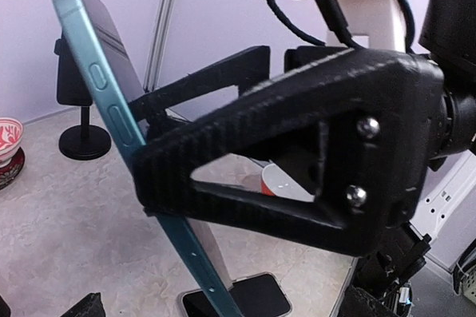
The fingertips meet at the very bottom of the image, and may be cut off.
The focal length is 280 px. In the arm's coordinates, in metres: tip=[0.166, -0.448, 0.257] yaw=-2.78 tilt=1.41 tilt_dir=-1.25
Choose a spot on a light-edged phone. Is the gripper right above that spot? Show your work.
Light-edged phone: pixel (101, 56)
Where the gripper would land: below the picture
Error right in the picture ≈ -0.052 m
Error up in the picture ≈ 0.021 m
Picture right, in the arm's axes = (cos(yaw), sin(yaw)) = (cos(-2.78), sin(-2.78)) = (-0.935, -0.354)
Picture up, in the arm's axes = (-sin(yaw), cos(yaw)) = (0.354, -0.935)
Move = error right × picture right + error up × picture up = -0.052 × (-0.935, -0.354) + 0.021 × (0.354, -0.935) = (0.056, -0.001) m
New position = tip + move = (0.166, -0.448) + (0.056, -0.001) = (0.222, -0.449) m
Distance to move = √(0.056² + (-0.001)²) = 0.056 m
Lined up (within 0.02 m)? 0.056 ≥ 0.02, so no
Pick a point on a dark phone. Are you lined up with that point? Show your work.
Dark phone: pixel (258, 295)
Where the gripper would land: below the picture
Error right in the picture ≈ 0.119 m
Error up in the picture ≈ 0.150 m
Picture right, in the arm's axes = (cos(yaw), sin(yaw)) = (cos(-2.78), sin(-2.78)) = (-0.935, -0.354)
Picture up, in the arm's axes = (-sin(yaw), cos(yaw)) = (0.354, -0.935)
Move = error right × picture right + error up × picture up = 0.119 × (-0.935, -0.354) + 0.150 × (0.354, -0.935) = (-0.058, -0.182) m
New position = tip + move = (0.166, -0.448) + (-0.058, -0.182) = (0.108, -0.630) m
Distance to move = √((-0.058)² + (-0.182)²) = 0.191 m
Lined up (within 0.02 m)? 0.191 ≥ 0.02, so no
